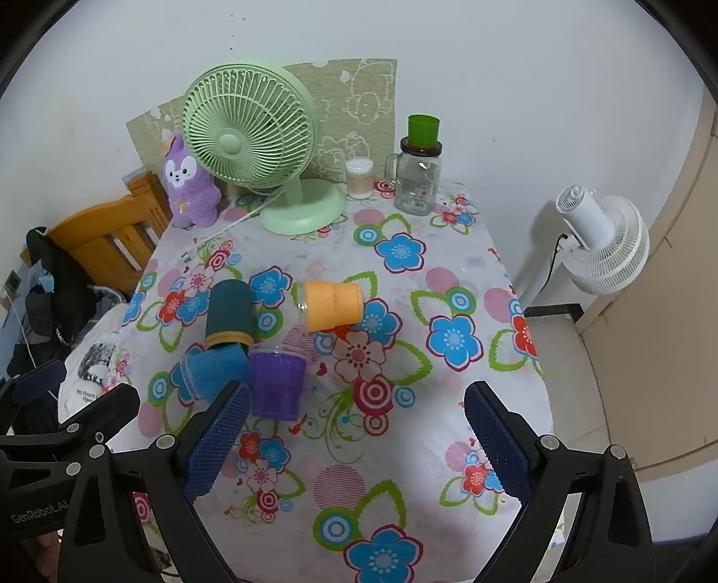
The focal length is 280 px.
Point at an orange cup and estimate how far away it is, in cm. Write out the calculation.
Pixel: (327, 304)
Endpoints: (328, 281), (333, 328)
Apparent span = sqrt((333 - 328)**2 + (328 - 281)**2) = 47 px
Physical span ~ 5.7 cm
Distance from the camera = focal length * physical span / apparent span = 280 * 5.7 / 47 = 34.0 cm
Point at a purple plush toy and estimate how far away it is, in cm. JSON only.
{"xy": [193, 195], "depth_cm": 46.1}
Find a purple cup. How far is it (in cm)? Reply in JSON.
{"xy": [278, 369], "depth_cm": 27.8}
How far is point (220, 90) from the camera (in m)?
0.226
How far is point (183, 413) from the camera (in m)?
0.308
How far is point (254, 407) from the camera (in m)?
0.271
